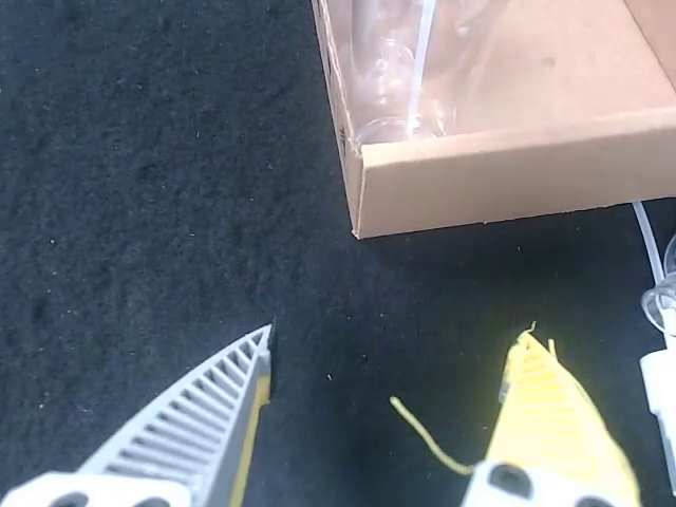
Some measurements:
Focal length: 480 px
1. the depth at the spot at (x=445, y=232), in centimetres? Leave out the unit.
18.5
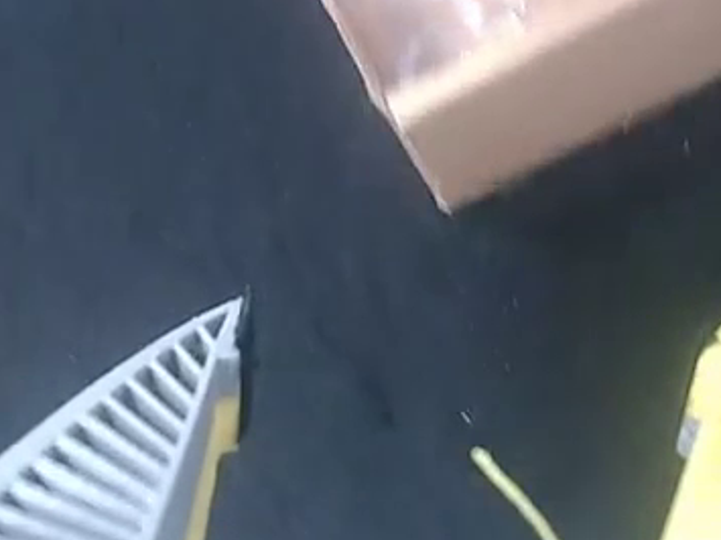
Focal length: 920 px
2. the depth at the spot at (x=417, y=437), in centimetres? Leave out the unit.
23.3
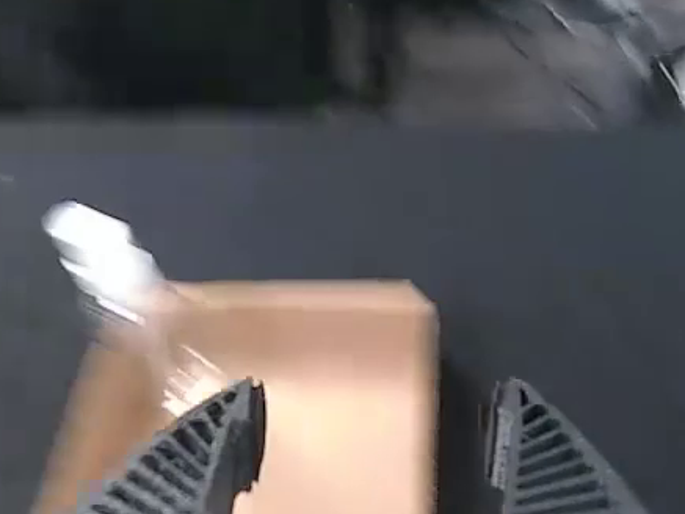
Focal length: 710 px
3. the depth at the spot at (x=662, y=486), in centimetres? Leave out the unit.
32.3
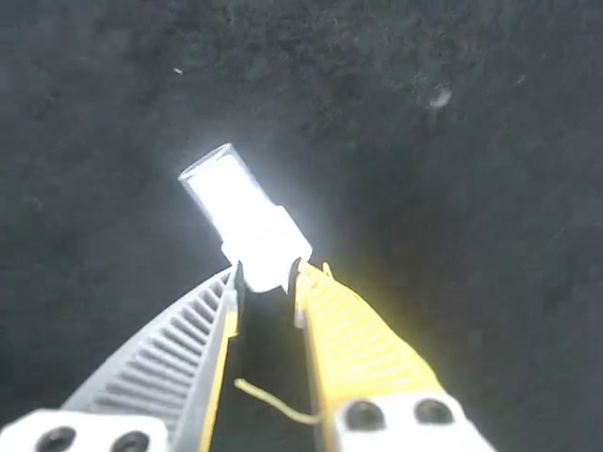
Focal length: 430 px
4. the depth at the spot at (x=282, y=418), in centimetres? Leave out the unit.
15.2
